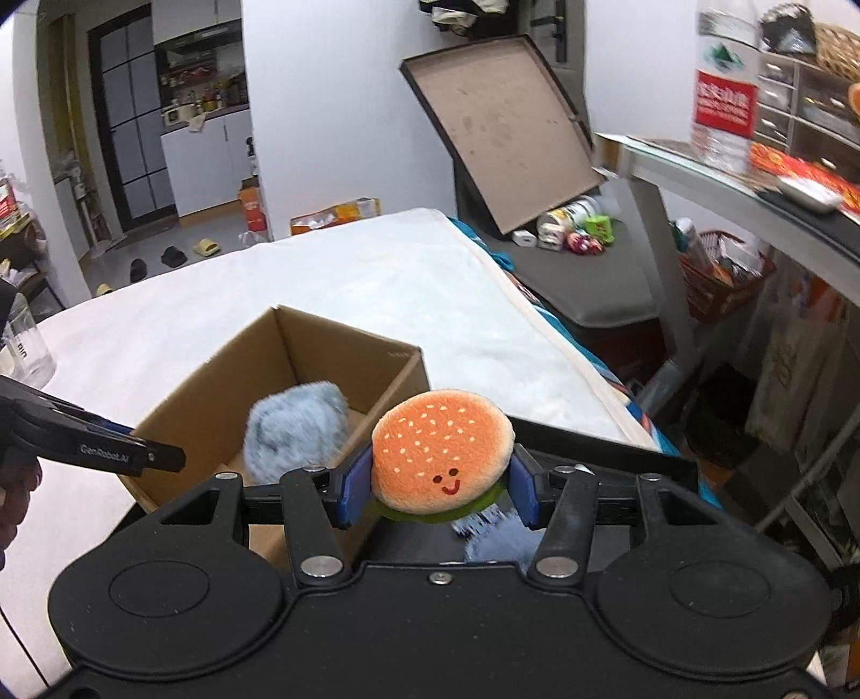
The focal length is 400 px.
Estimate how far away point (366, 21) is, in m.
1.142
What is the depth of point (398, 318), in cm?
49.5
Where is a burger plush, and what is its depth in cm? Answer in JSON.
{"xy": [442, 457], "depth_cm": 11.5}
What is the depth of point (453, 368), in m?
0.405
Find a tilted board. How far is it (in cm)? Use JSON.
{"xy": [506, 124], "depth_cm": 73.2}
